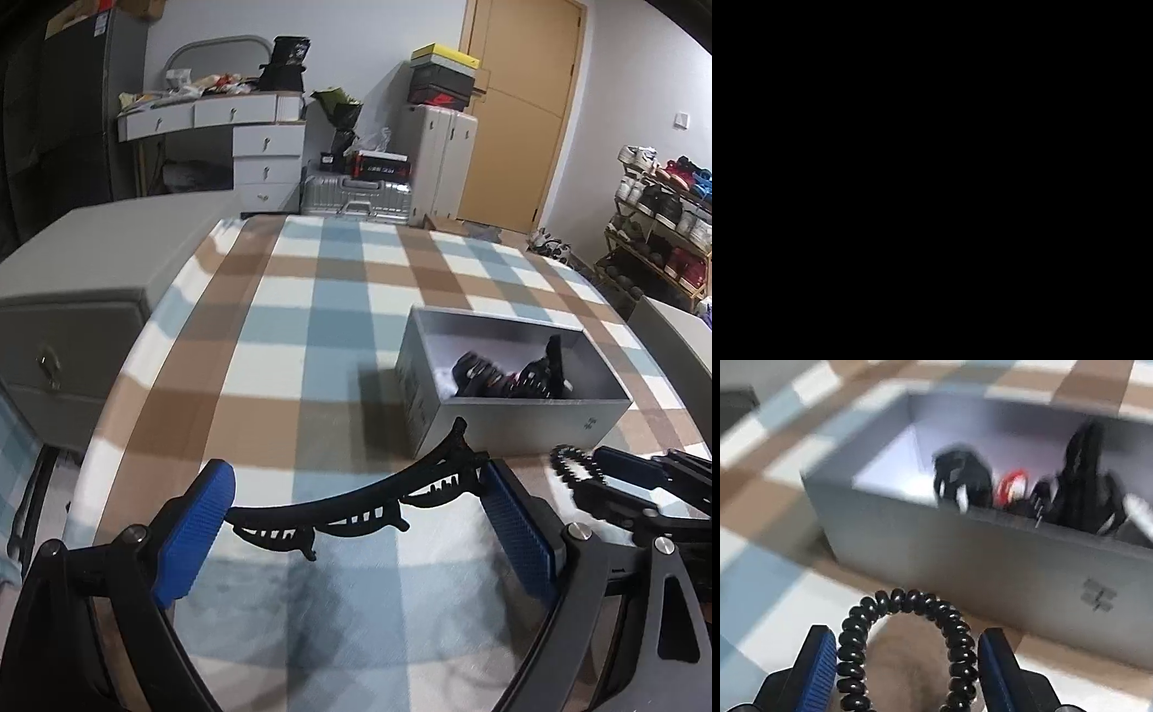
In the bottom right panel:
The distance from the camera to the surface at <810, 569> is 9 inches.
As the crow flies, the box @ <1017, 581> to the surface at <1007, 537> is 1 inch.
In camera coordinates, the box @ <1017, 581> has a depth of 6 inches.
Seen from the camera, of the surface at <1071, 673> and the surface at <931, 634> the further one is the surface at <931, 634>.
